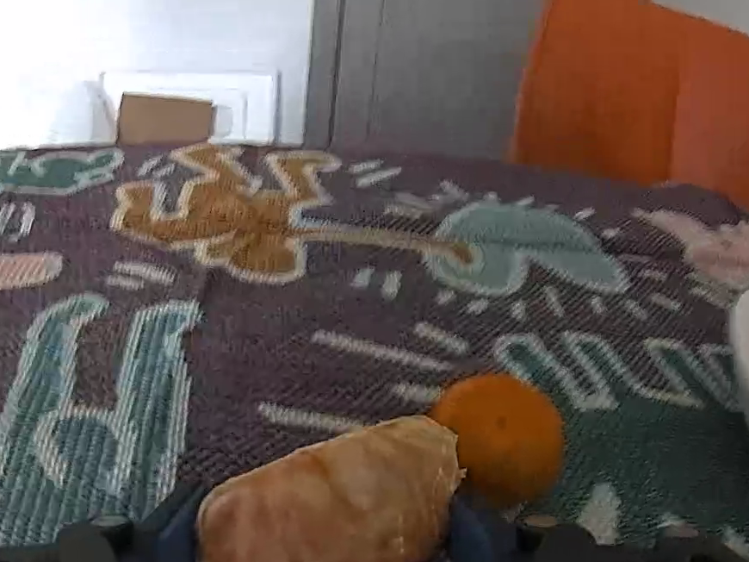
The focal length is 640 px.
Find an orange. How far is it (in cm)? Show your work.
Position in the image: (509, 427)
Edges: (473, 377), (539, 495)
Size in pixels = sqrt((539 - 473)**2 + (495 - 377)**2) = 135 px
Actual size ~ 4.1 cm
Depth = focal length * actual size / size in pixels = 640 * 4.1 / 135 = 19.4 cm
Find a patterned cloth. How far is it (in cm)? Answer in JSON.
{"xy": [55, 337], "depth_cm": 23.9}
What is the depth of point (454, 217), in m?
0.347
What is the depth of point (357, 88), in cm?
154.8
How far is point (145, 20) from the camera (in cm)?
142.3
